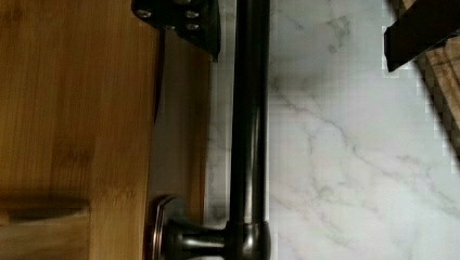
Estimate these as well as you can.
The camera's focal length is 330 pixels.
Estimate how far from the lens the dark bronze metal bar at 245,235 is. Approximately 18.6 centimeters
